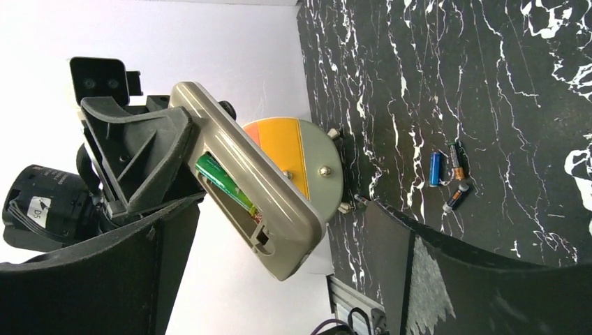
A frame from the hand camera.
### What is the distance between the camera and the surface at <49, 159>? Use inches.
25.3 inches

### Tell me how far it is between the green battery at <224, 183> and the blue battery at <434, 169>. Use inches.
11.7 inches

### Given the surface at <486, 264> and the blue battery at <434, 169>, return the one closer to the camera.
The surface at <486, 264>

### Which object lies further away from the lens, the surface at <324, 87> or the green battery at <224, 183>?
The surface at <324, 87>

